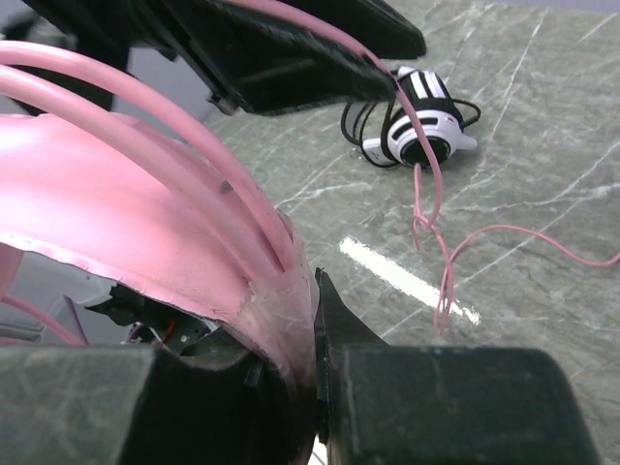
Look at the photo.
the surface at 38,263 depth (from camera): 44.5 cm
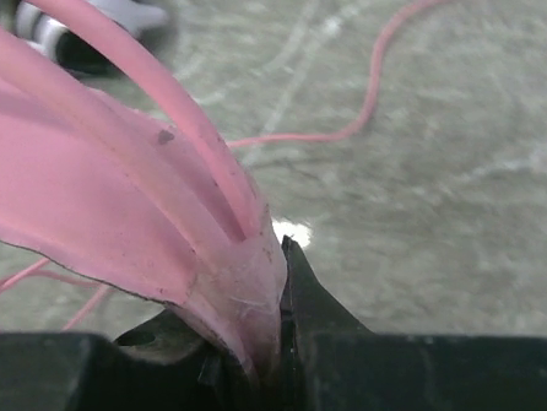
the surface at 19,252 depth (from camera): 44.9 cm
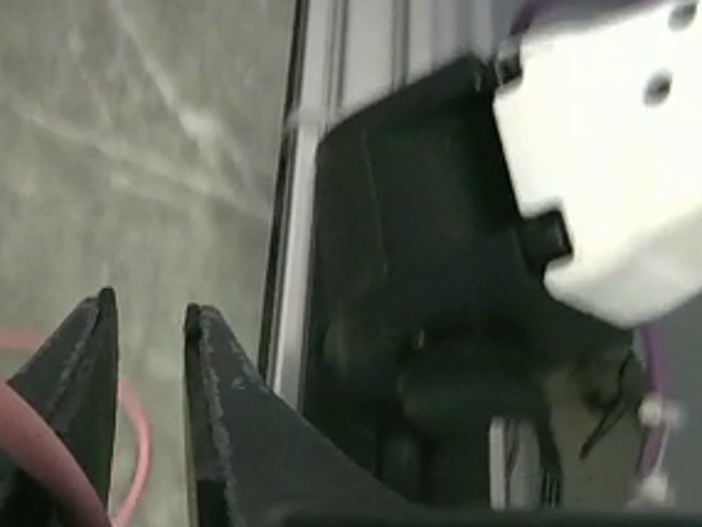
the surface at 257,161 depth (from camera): 41.0 cm
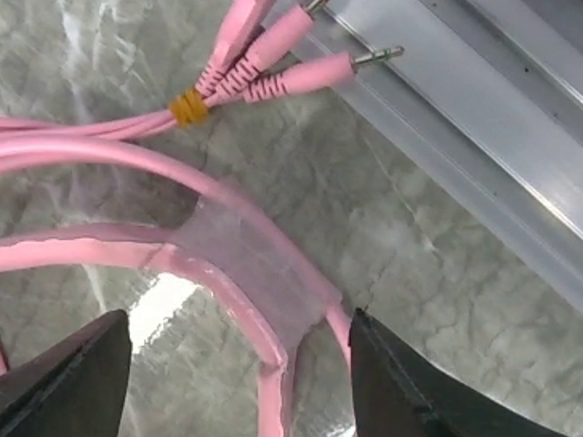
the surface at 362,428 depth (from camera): 12.8 cm
